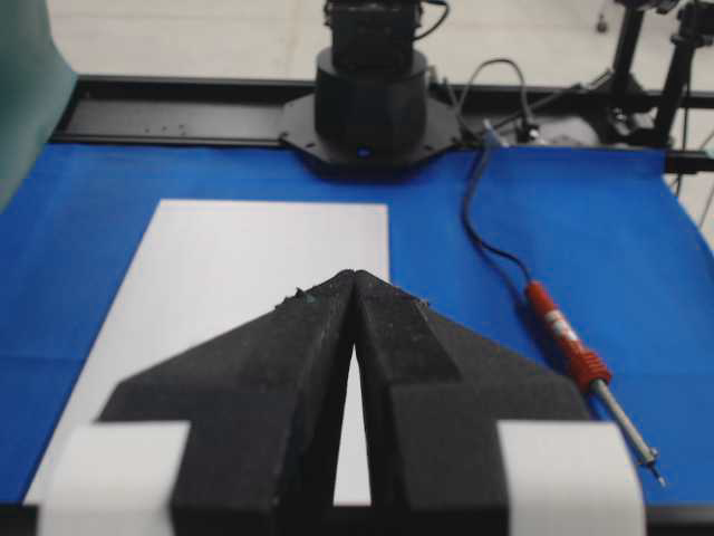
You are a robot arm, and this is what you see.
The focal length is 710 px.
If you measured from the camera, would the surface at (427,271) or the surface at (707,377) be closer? the surface at (707,377)
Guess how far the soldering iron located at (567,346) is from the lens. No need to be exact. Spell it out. four hundred fifty-seven millimetres
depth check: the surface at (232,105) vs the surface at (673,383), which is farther the surface at (232,105)
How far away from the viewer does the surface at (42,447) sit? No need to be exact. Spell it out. four hundred ten millimetres
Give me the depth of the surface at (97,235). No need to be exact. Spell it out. five hundred seventy-seven millimetres
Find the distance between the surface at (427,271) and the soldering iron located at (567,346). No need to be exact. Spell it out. one hundred twenty-six millimetres
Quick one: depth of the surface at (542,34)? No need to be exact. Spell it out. two thousand forty-one millimetres
